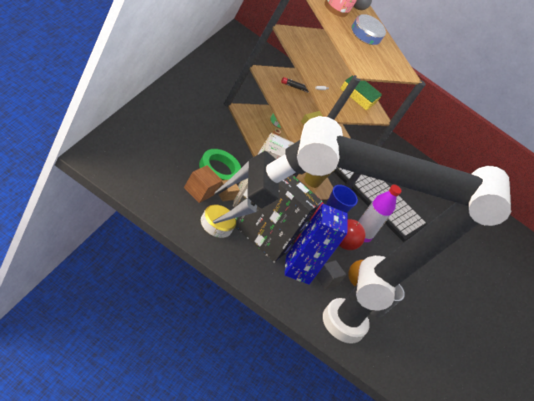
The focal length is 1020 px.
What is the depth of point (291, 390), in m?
3.358
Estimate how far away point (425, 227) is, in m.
2.291
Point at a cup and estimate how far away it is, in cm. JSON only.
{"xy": [342, 199], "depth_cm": 279.5}
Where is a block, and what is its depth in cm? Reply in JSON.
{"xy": [203, 184], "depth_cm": 256.5}
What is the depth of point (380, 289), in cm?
236.3
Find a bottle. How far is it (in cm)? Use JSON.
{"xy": [379, 212], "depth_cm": 270.6}
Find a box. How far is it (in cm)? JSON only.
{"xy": [316, 244], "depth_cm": 247.1}
